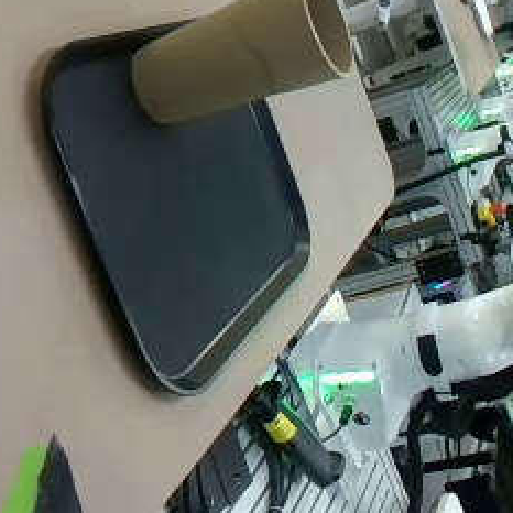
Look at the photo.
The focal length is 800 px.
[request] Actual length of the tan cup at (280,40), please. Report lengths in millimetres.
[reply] 169 mm
